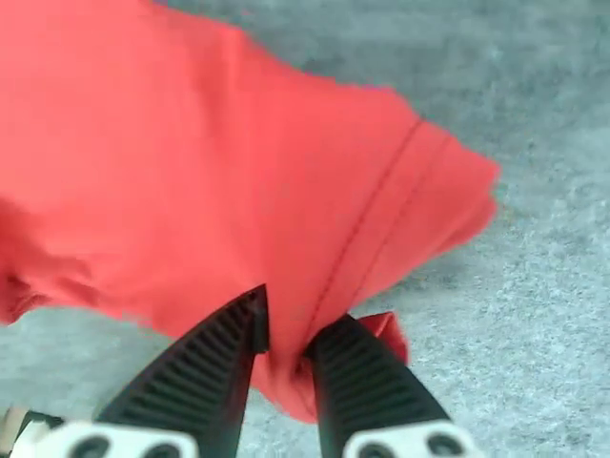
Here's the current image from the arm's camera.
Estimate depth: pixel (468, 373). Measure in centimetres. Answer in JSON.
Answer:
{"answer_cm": 22.5}
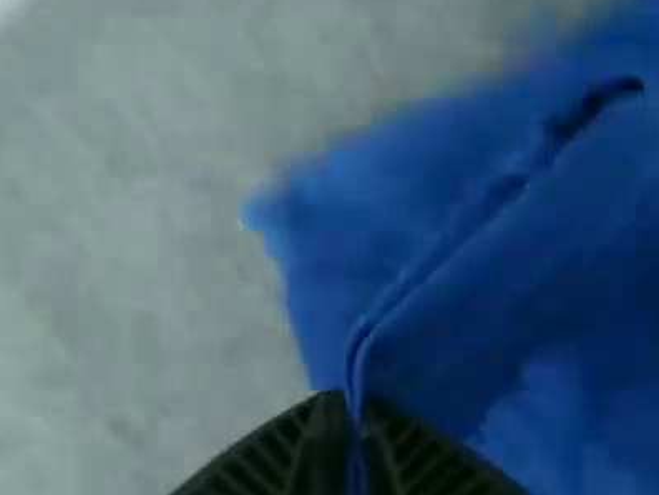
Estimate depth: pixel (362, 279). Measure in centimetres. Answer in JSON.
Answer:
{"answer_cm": 21.0}
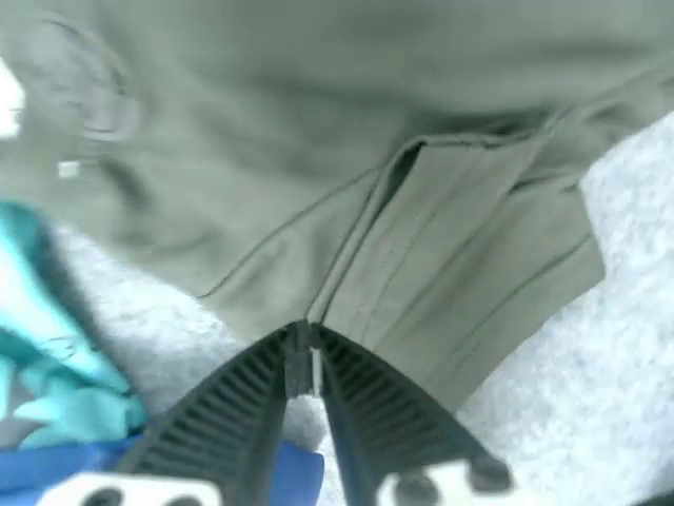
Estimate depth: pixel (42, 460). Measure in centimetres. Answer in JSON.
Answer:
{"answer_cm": 17.5}
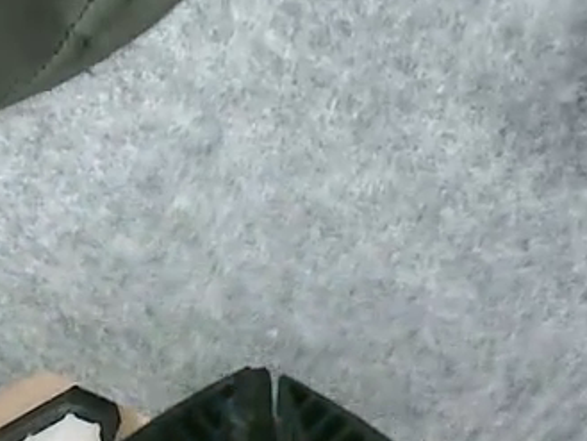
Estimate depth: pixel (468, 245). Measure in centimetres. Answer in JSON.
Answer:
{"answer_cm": 20.3}
